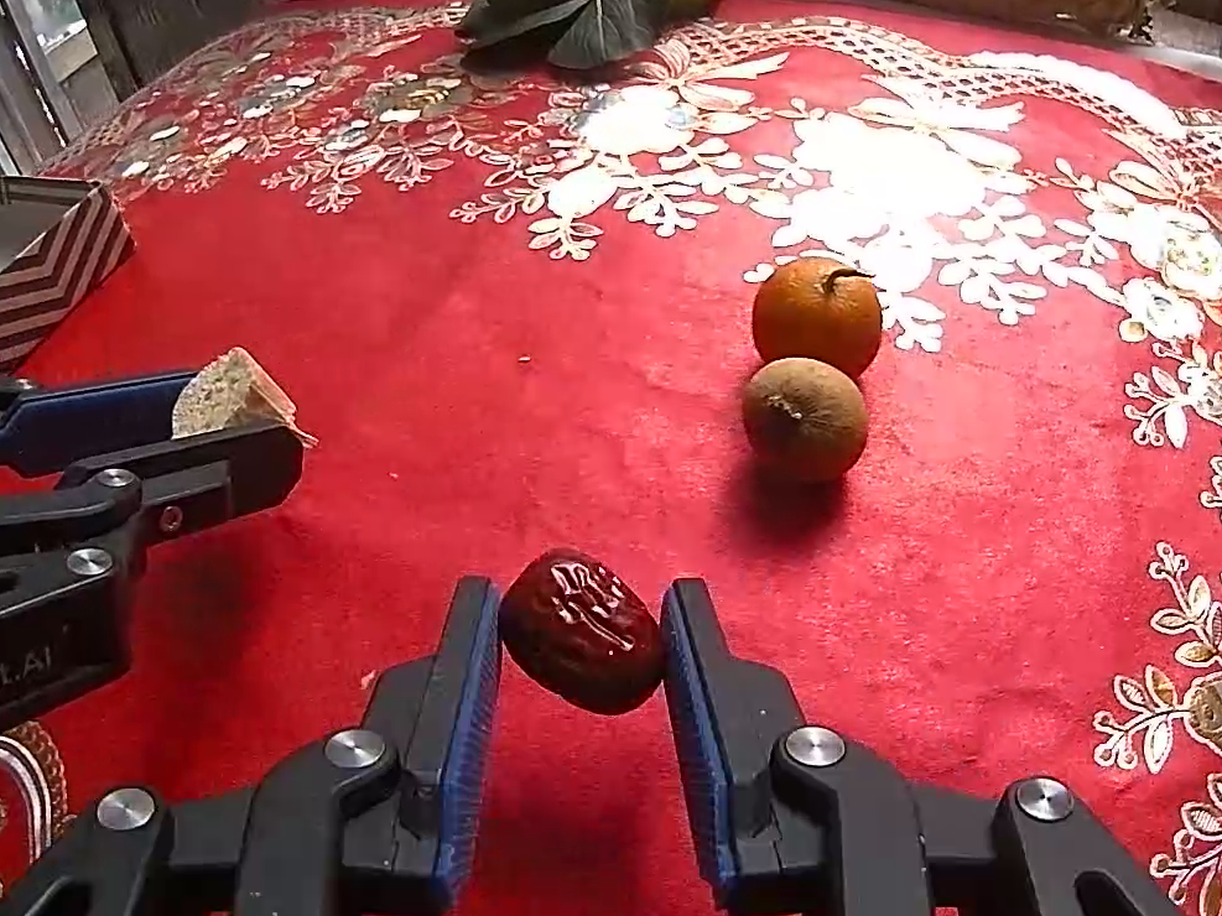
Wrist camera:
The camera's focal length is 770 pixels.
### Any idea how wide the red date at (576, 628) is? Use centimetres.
Approximately 2.7 cm.

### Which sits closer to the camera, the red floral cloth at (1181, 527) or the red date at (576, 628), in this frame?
The red date, I think.

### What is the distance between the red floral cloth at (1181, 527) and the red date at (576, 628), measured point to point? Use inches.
Just about 5.8 in.

